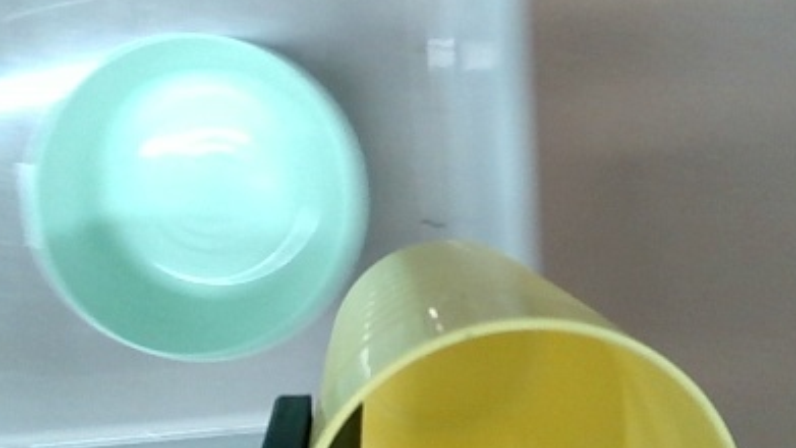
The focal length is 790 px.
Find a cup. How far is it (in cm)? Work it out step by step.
Pixel: (198, 212)
Endpoints: (82, 316), (317, 81)
Size in the image = √((317 - 82)² + (316 - 81)²) = 332 px
Actual size ≈ 13.1 cm
Depth = focal length × actual size / size in the image = 790 × 13.1 / 332 = 31.2 cm
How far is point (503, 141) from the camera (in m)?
0.241
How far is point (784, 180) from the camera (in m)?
0.340
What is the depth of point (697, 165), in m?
0.337
